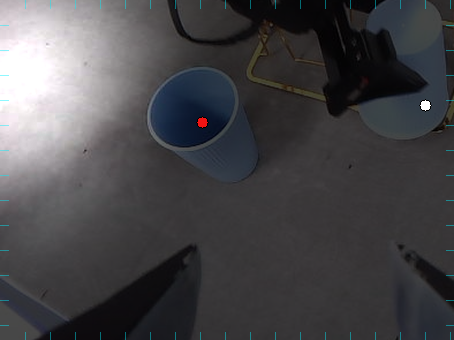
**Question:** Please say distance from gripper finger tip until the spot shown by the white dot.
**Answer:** Approximately 13.0 in.

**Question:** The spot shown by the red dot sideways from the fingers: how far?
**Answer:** Left: 4.0 in.

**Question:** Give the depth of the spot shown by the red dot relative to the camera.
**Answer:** Approximately 20.4 in.

